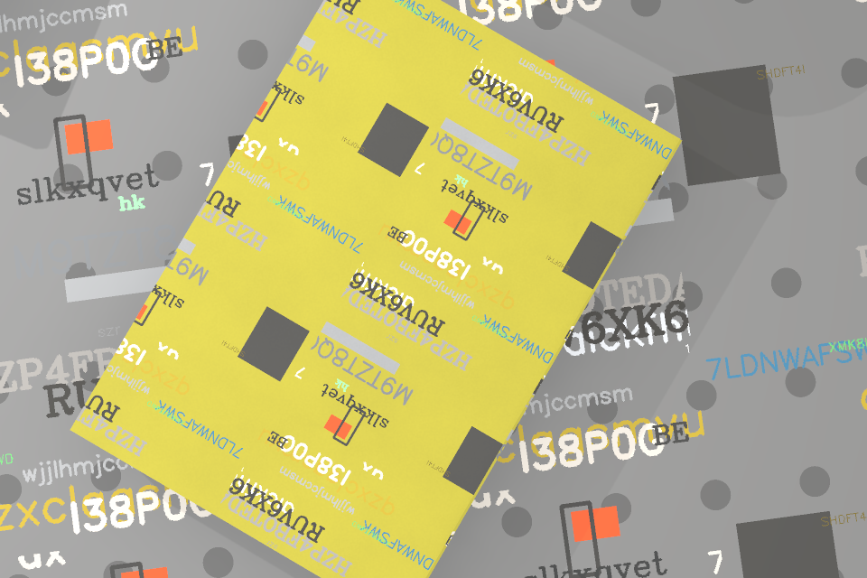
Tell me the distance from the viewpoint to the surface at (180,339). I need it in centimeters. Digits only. 48.9
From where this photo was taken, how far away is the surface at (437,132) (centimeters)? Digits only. 49.1
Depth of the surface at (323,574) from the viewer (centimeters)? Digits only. 48.6
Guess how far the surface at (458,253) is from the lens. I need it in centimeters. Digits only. 49.0
